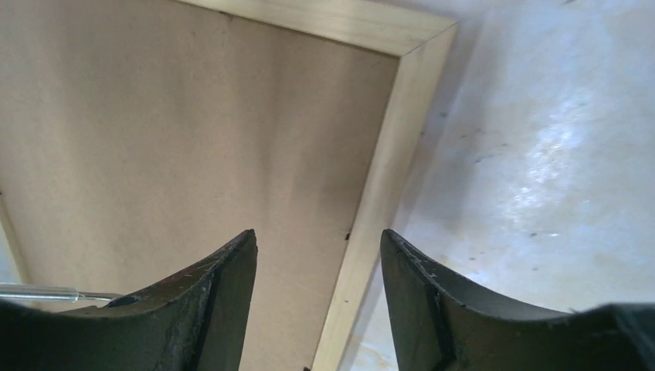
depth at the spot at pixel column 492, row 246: 155 mm.
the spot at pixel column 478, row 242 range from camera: 156 mm.
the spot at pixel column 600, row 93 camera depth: 117 mm.
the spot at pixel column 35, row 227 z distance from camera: 292 mm.
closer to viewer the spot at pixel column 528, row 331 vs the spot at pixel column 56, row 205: The spot at pixel column 528, row 331.
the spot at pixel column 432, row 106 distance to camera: 138 mm.
